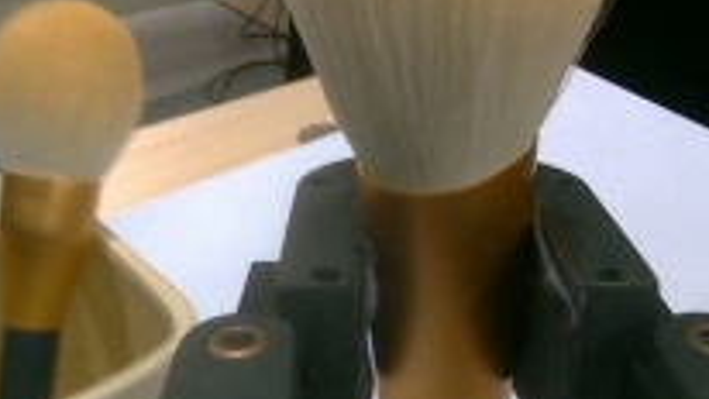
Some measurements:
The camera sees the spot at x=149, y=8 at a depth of 171.0 cm.
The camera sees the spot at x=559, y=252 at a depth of 8.0 cm.
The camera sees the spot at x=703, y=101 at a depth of 106.4 cm.
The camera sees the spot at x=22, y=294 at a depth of 21.9 cm.
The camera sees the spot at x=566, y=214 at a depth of 8.9 cm.
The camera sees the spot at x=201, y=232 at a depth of 41.2 cm.
